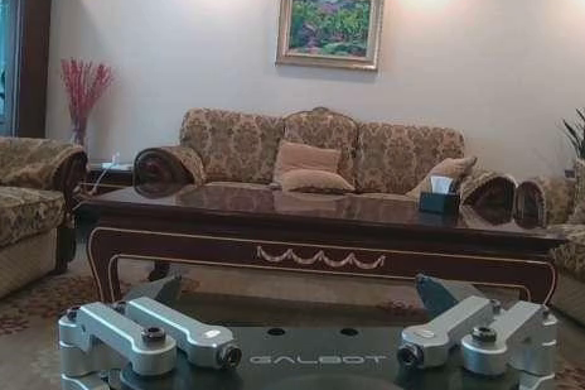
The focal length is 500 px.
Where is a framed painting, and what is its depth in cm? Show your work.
Pixel: (332, 24)
Endpoints: (279, 20), (381, 28)
Apparent size = √((381 − 279)² + (28 − 20)²) = 102 px
Real size ≈ 78.9 cm
Distance = focal length × real size / apparent size = 500 × 78.9 / 102 = 386.8 cm
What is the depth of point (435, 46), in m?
3.810
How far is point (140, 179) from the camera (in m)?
3.018
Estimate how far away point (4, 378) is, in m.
1.473
